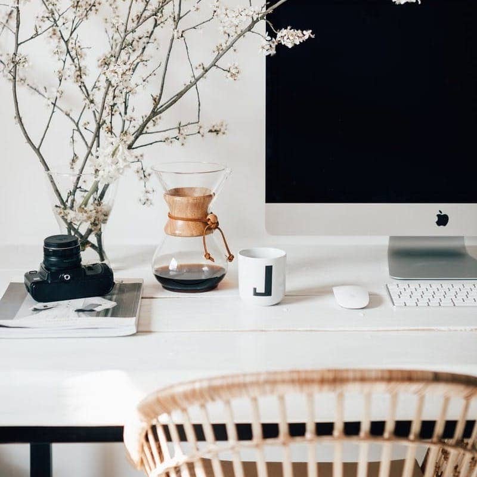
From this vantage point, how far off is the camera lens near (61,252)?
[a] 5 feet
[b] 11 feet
a
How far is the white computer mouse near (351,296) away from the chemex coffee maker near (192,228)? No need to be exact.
1 foot
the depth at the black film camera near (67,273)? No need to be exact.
5 feet
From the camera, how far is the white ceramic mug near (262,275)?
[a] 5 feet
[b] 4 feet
a
